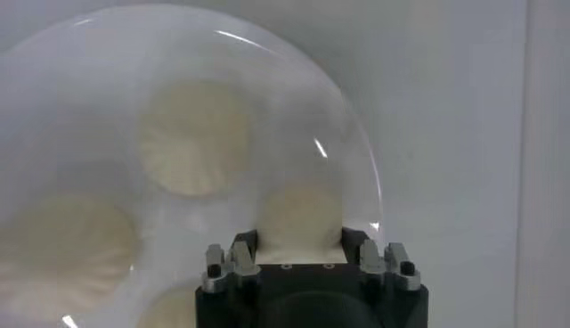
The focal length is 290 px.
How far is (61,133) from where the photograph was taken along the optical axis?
0.656 feet

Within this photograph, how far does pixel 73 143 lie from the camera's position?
204mm

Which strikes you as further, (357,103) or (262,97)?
(357,103)

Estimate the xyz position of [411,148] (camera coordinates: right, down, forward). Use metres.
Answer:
(0.123, -0.021, 0.289)

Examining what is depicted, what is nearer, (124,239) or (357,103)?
(124,239)

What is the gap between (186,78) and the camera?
0.22 metres

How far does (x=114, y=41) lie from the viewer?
0.19 metres

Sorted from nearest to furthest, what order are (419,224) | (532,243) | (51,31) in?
1. (51,31)
2. (419,224)
3. (532,243)

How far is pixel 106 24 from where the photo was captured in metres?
0.19

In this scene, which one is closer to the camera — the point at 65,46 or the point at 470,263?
the point at 65,46

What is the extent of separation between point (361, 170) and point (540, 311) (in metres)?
0.29

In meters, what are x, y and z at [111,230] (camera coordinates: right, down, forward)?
(-0.127, 0.044, 0.211)

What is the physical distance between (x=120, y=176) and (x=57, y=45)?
0.09 m

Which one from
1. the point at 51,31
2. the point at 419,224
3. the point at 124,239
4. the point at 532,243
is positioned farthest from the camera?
the point at 532,243

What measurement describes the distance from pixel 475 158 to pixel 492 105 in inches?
2.36

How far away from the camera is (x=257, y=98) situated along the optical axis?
233mm

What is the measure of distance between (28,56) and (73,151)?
6.3 centimetres

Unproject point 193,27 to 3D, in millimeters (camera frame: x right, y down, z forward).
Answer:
(-65, -99, 204)

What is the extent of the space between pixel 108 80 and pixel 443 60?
0.985 feet

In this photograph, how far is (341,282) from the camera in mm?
151

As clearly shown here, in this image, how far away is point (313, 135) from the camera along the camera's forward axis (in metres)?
0.24

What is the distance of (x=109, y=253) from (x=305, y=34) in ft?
0.76

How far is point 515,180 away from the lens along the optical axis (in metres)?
0.33
